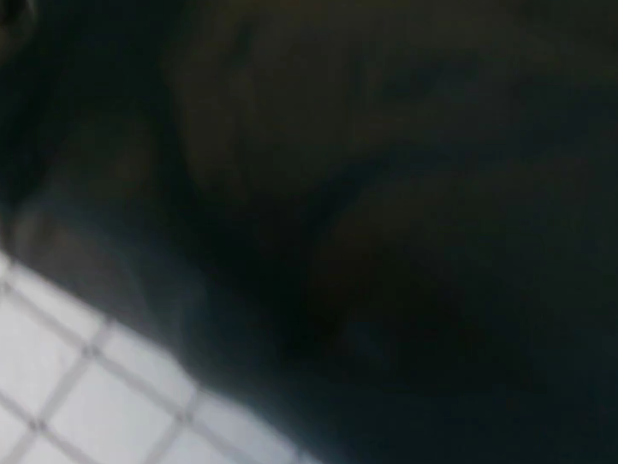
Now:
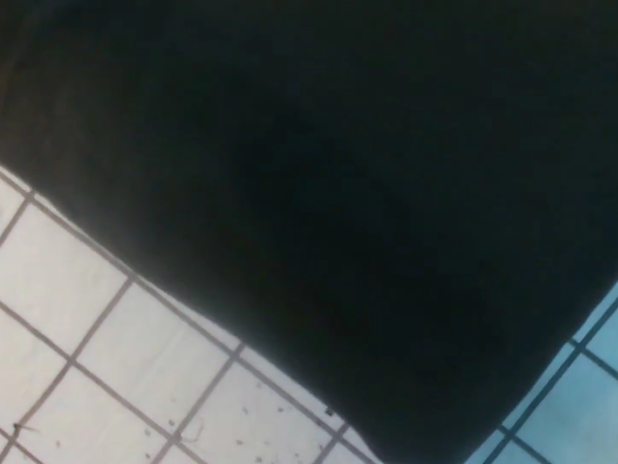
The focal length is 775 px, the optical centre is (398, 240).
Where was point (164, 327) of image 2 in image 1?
out of view
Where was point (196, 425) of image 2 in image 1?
out of view
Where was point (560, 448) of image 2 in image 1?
out of view
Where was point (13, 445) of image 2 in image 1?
out of view
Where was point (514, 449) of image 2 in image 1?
out of view
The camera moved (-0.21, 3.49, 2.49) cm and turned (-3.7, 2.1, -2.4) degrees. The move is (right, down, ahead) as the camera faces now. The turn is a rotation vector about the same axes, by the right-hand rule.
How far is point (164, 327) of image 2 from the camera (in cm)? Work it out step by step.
Same point in image 1: out of view, so can't triangulate
Estimated depth ≈ 28.8 cm
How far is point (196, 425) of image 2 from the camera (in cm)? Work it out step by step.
Same point in image 1: out of view, so can't triangulate
Estimated depth ≈ 28.8 cm
